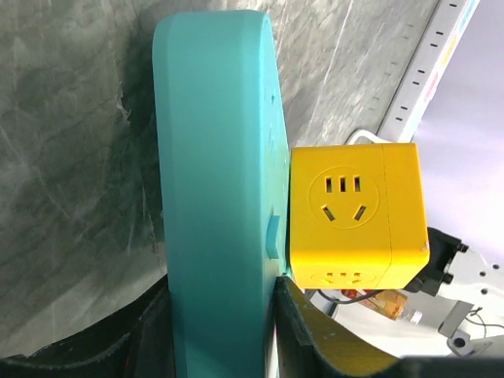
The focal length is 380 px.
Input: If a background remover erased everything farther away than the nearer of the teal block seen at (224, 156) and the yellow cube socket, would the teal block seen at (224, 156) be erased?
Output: no
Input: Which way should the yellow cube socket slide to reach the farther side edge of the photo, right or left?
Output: left
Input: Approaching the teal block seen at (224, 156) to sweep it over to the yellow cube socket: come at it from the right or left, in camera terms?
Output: left
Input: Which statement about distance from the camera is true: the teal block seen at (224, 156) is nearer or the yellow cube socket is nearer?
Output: the teal block is nearer
